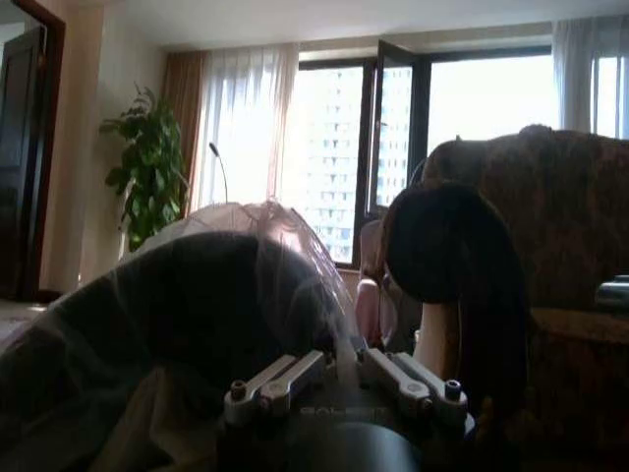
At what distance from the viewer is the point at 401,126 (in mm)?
3456

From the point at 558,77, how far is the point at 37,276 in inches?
198.92

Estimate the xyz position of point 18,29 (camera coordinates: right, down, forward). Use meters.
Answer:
(-2.934, -1.558, 3.147)

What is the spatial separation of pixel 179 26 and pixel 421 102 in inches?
105.71

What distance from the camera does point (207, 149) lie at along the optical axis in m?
3.797

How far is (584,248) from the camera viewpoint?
1091mm

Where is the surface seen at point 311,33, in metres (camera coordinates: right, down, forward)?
(-0.065, -1.647, 3.368)

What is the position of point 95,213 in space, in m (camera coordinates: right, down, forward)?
(-2.164, -0.205, 3.106)

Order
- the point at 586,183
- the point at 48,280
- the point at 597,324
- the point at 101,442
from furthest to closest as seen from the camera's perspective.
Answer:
the point at 48,280, the point at 586,183, the point at 597,324, the point at 101,442

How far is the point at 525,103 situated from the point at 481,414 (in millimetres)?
3383

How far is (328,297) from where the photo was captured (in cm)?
21.5

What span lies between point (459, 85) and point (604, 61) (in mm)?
1201

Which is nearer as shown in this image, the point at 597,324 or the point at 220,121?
the point at 597,324

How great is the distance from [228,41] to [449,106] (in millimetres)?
2523

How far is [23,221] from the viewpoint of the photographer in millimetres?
2993

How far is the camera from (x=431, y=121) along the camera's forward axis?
3.442 meters

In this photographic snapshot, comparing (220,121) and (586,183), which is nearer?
(586,183)

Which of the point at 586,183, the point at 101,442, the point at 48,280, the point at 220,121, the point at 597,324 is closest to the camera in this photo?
the point at 101,442

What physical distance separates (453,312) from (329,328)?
0.602 meters

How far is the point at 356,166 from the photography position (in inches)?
141.43

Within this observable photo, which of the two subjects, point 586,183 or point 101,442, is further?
point 586,183

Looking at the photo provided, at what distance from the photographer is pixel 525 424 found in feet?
2.034

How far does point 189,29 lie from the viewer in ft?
11.400
